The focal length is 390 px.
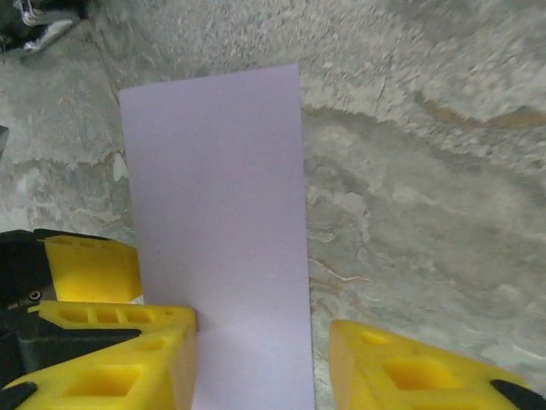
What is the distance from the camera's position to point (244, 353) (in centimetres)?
17.3

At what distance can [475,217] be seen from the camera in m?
0.106

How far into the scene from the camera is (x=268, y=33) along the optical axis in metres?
0.145

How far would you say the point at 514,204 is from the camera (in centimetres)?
9.9

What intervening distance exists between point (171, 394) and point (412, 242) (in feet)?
0.266

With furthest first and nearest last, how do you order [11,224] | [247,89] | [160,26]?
[11,224] → [160,26] → [247,89]

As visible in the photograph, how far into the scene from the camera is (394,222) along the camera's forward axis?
0.399 ft

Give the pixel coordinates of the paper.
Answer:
(218, 205)

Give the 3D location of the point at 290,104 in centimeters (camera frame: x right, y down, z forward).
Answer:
(0.6, -3.7, 14.1)

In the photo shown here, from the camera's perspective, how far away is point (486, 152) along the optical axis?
4.00 inches

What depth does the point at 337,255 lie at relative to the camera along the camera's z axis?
13.8 centimetres

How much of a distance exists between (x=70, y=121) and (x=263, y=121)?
0.205m

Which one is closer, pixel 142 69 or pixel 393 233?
pixel 393 233

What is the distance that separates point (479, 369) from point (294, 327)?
0.092 meters

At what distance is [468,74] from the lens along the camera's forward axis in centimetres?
10.2

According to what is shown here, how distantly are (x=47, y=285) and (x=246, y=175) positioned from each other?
12.3 centimetres

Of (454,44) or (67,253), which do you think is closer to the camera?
(454,44)

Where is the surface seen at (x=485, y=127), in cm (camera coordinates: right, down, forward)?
(5.5, -2.0, 10.1)
